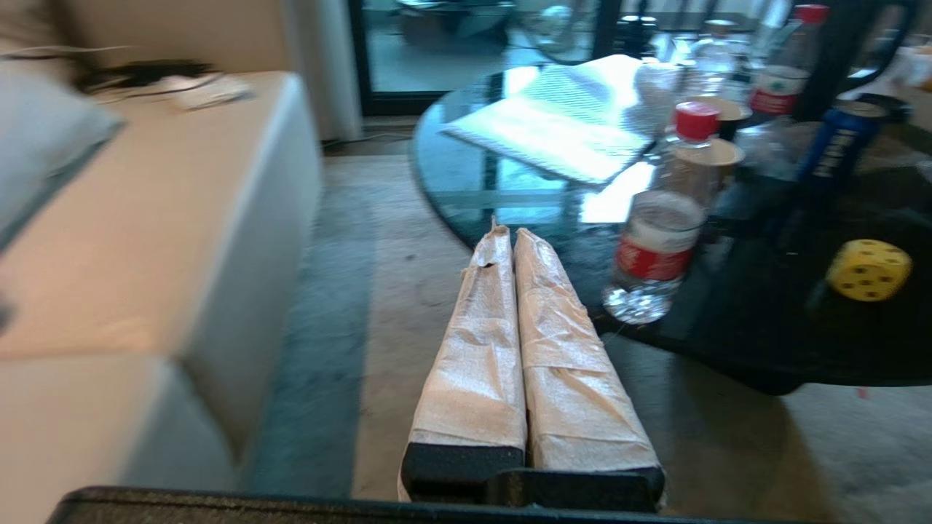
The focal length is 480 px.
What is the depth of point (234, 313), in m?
0.593
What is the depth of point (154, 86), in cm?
90.8
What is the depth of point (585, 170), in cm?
71.6
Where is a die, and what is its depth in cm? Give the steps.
Location: (869, 269)
Edges: (855, 300), (884, 242)
Size in pixels = sqrt((884 - 855)^2 + (300 - 242)^2) = 65 px
Physical size ≈ 6.9 cm
Depth = focal length * physical size / size in pixels = 480 * 6.9 / 65 = 51.0 cm
